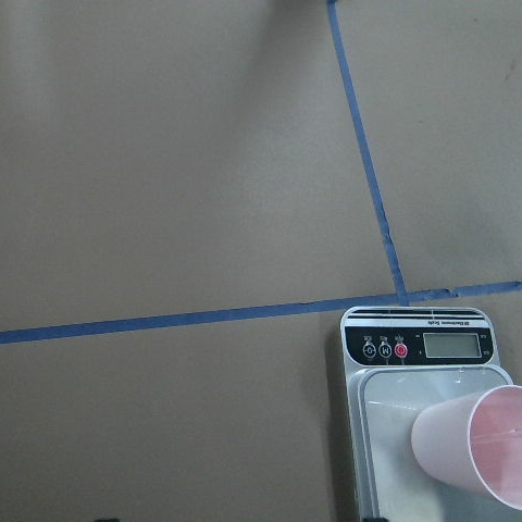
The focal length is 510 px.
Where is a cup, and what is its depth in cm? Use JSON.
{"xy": [483, 443], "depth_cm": 39.6}
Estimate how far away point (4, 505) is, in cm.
36.8
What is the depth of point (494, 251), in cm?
50.7
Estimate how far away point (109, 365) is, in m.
0.409
